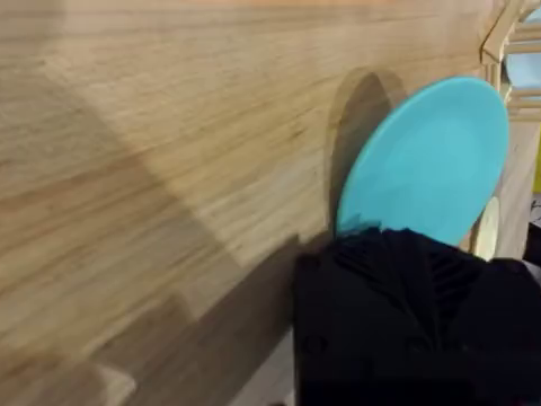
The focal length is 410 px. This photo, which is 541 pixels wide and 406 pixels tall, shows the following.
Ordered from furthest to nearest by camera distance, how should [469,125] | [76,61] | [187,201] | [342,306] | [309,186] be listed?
[469,125], [309,186], [342,306], [187,201], [76,61]

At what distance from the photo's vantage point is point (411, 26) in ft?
0.755

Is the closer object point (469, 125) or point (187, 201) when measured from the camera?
point (187, 201)

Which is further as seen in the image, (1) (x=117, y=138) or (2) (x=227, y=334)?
(2) (x=227, y=334)

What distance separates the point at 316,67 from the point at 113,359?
122 mm

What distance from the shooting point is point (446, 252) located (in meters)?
0.168

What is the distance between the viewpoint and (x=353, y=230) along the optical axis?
0.187 metres

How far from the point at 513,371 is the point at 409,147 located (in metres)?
0.108

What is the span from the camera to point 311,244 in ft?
0.569

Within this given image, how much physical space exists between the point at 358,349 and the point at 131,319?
6.8cm

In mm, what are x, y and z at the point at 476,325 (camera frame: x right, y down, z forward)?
(68, 40, 133)

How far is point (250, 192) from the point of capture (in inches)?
5.51

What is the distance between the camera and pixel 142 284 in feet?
0.361

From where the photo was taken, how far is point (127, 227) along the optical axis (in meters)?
0.104

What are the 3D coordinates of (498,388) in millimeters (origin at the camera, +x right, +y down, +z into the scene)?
(57, 46, 100)

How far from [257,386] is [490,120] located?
16.1 cm

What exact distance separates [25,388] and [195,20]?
0.097 metres

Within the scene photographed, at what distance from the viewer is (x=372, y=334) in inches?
5.08

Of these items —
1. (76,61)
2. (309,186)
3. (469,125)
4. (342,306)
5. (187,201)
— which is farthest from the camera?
(469,125)

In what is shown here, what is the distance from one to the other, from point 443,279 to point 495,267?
0.021 metres

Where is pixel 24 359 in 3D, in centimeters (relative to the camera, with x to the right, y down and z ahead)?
(-5.2, 3.3, 8.9)

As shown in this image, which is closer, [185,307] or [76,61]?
[76,61]

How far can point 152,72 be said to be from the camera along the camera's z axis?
0.104m
